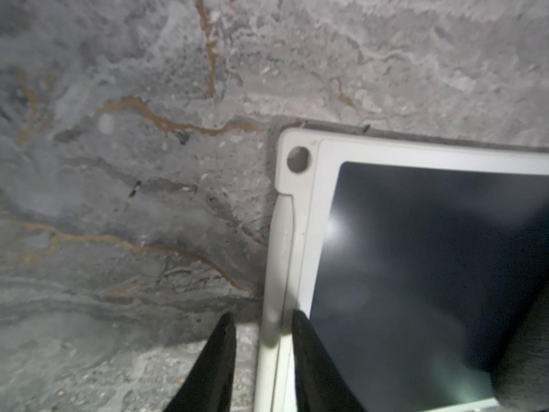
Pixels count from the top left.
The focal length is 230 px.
[request] Estimate the true distance between pixel column 419, row 118 and pixel column 223, row 368.
[reply] approximately 4.0 inches
[request] What depth would a depth sensor at the camera report for pixel column 31, row 291?
[reply] approximately 2.7 inches
[request] Find the depth of pixel column 223, row 368.
[reply] approximately 2.9 inches
[request] What depth would a depth sensor at the camera report for pixel column 327, row 397?
[reply] approximately 2.3 inches
[request] What's the range from the camera to pixel column 1, row 65?
[reply] approximately 1.9 inches
